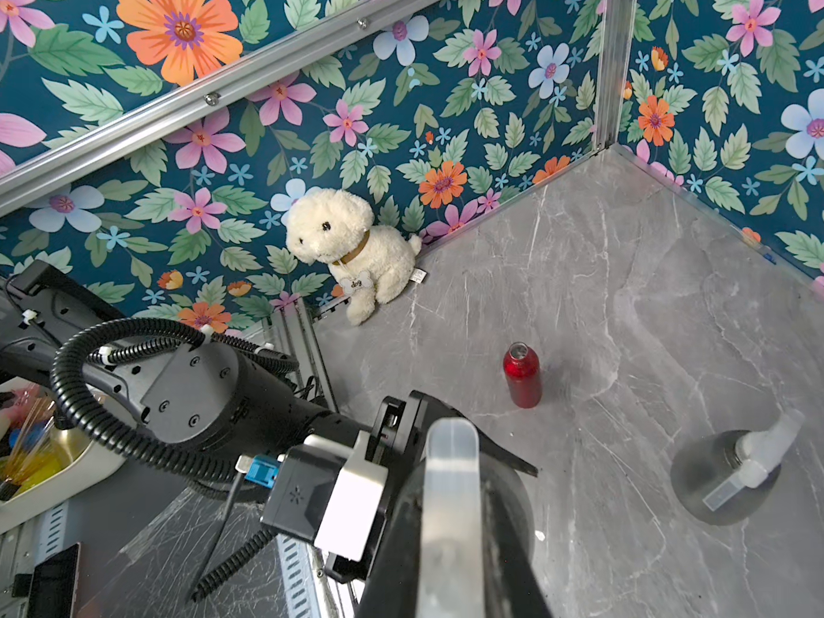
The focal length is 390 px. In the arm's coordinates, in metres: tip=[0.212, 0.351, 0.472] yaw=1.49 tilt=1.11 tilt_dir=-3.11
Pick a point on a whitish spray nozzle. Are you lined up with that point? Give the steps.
Whitish spray nozzle: at (450, 498)
Spot straight below the gripper: (442, 517)
Error right in the picture ≈ 0.007 m
Error up in the picture ≈ 0.000 m
Picture right, in the arm's axes = (cos(yaw), sin(yaw)) = (cos(1.49), sin(1.49)) = (0.081, 0.997)
Picture up, in the arm's axes = (-sin(yaw), cos(yaw)) = (-0.997, 0.081)
Move = error right × picture right + error up × picture up = 0.007 × (0.081, 0.997) + 0.000 × (-0.997, 0.081) = (0.001, 0.007) m
Target = tip + move = (0.212, 0.351) + (0.001, 0.007) = (0.213, 0.358) m
Length of the move = √(0.001² + 0.007²) = 0.007 m
Lined up (within 0.02 m)? 0.007 < 0.02, so yes
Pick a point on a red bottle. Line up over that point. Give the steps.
Red bottle: at (520, 374)
Spot straight below the gripper: (442, 517)
Error right in the picture ≈ 0.020 m
Error up in the picture ≈ 0.205 m
Picture right, in the arm's axes = (cos(yaw), sin(yaw)) = (cos(1.49), sin(1.49)) = (0.081, 0.997)
Picture up, in the arm's axes = (-sin(yaw), cos(yaw)) = (-0.997, 0.081)
Move = error right × picture right + error up × picture up = 0.020 × (0.081, 0.997) + 0.205 × (-0.997, 0.081) = (-0.203, 0.037) m
Target = tip + move = (0.212, 0.351) + (-0.203, 0.037) = (0.009, 0.388) m
Length of the move = √((-0.203)² + 0.037²) = 0.206 m
Already lined up (within 0.02 m)? 0.206 ≥ 0.02, so no
